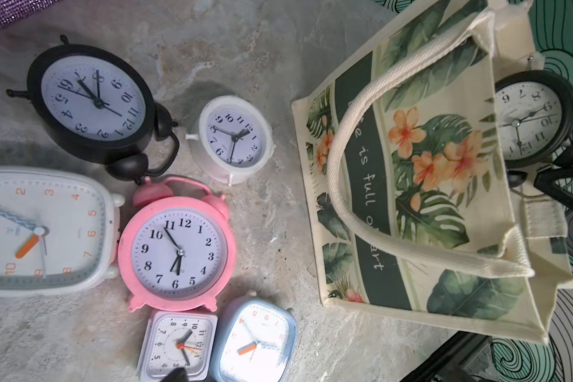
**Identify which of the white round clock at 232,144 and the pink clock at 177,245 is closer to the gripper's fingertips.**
the pink clock

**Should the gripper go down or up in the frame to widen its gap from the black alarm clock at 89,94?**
down

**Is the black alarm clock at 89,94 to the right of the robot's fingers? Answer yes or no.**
no

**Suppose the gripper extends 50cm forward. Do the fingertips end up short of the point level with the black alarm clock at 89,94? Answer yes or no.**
no

